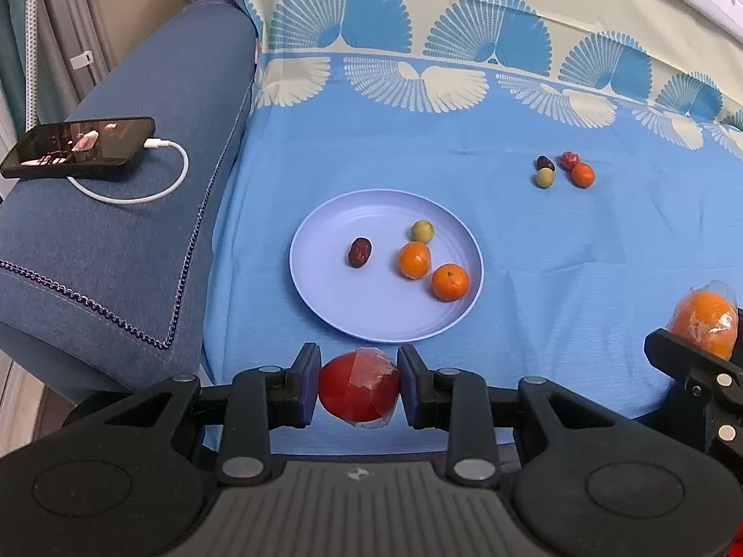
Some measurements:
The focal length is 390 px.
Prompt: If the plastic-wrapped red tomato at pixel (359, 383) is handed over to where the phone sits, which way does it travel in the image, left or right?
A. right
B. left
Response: B. left

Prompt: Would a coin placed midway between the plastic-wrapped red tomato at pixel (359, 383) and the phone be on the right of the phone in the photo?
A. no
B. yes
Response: B. yes

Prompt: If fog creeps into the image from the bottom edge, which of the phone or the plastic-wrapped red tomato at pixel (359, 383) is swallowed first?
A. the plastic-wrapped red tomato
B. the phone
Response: A. the plastic-wrapped red tomato

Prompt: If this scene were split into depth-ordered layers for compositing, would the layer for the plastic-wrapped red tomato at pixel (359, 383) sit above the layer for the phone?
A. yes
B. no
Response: A. yes

